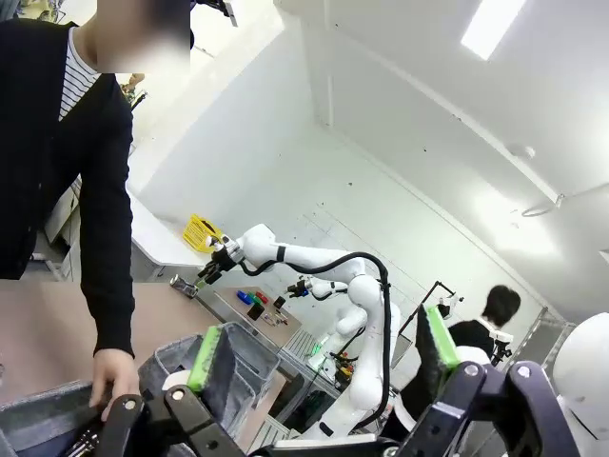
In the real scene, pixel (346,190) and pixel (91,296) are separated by 307 centimeters, point to point.
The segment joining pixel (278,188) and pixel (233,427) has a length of 301 centimeters.
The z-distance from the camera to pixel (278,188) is 344 centimeters.
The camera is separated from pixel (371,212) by 338 centimeters.
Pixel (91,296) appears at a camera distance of 49 centimeters.
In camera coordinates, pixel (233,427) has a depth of 54 centimeters.
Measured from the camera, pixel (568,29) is 96 centimeters away.
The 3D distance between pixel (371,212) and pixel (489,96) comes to 182 centimeters.
